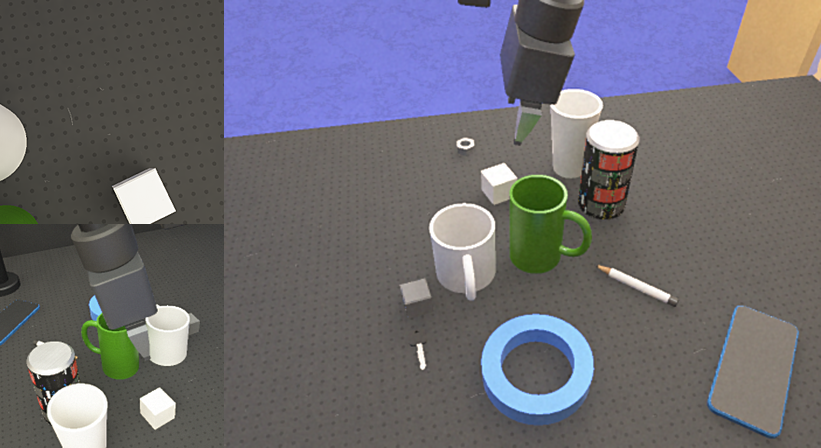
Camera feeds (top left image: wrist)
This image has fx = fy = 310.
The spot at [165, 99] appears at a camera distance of 295 mm.
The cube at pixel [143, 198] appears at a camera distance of 242 mm.
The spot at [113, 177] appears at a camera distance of 280 mm.
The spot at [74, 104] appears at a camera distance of 292 mm.
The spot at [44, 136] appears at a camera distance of 286 mm.
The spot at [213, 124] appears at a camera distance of 292 mm.
